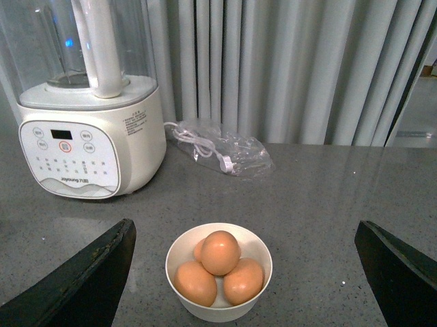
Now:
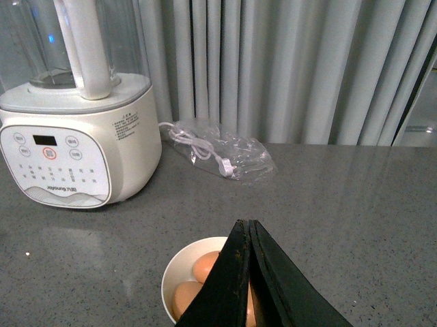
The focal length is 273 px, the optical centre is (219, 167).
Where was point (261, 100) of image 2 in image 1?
[260, 102]
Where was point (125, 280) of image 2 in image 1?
[134, 262]
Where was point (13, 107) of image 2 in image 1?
[33, 104]
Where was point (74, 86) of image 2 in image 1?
[88, 85]
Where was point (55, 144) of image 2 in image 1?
[71, 138]
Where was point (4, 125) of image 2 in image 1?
[24, 120]
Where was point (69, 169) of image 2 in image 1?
[83, 162]
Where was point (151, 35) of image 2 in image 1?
[158, 40]
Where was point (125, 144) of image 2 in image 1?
[134, 139]
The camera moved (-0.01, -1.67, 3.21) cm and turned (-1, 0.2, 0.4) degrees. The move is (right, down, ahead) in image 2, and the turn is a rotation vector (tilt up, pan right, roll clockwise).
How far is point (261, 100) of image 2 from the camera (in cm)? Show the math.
Same point in image 1: (260, 102)
Lens distortion: small
Corrected for the turn = (260, 102) rotated by (1, -0.2, -0.4) degrees = (259, 97)
Shift in y = 97 - 100 = -3 px, too small to triangulate
Depth ≈ 62.2 cm
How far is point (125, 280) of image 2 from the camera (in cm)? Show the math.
Same point in image 1: (134, 262)
Lens distortion: small
Corrected for the turn = (134, 262) rotated by (1, -0.2, -0.4) degrees = (134, 257)
Shift in y = 257 - 280 = -23 px
Pixels from centre = 257 - 167 = 90 px
Depth = (focal length · move down - pixels from centre · move ahead) / shift = (273 · (-1.67) - 90 · 3.21) / (-23) = (-455.91 - 288.9) / (-23) = -744.81 / (-23) = 32.4 cm
